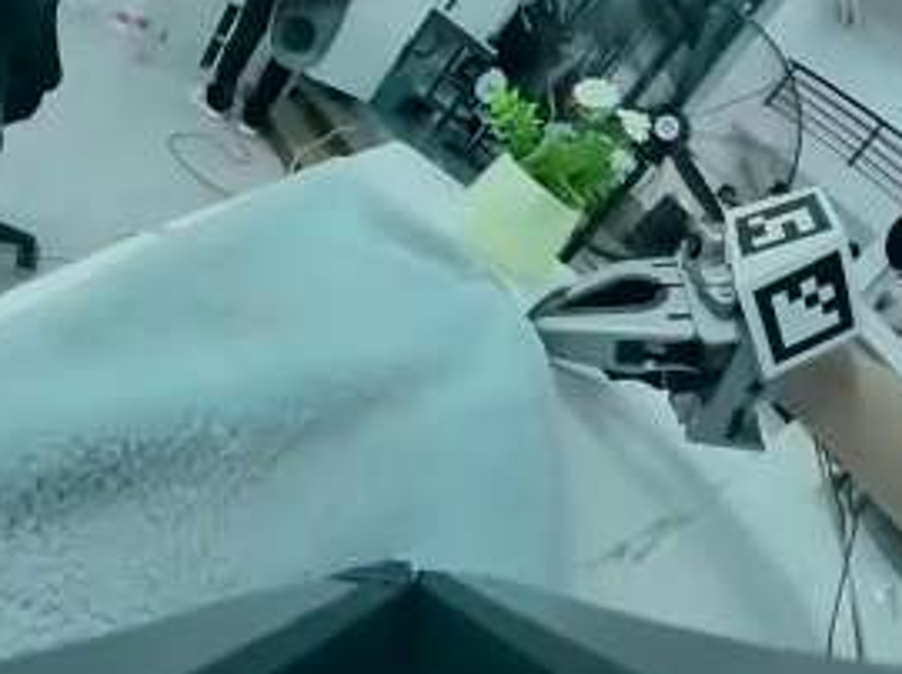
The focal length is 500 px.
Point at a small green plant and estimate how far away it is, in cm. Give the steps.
Position in the image: (579, 158)
Opposite edges: (518, 164), (601, 81)
Span in the image = √((601 − 518)² + (164 − 81)²) = 117 px
Actual span ≈ 10.1 cm
Depth = focal length × actual span ÷ span in the image = 500 × 10.1 ÷ 117 = 43.2 cm
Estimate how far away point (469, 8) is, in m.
3.319
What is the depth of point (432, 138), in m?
3.491
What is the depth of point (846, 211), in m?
4.661
